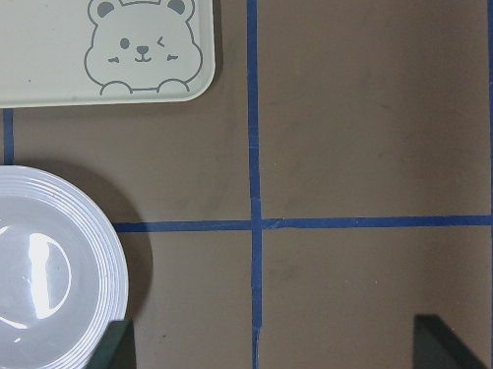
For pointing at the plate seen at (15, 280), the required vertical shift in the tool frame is down.
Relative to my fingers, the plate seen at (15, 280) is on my left.
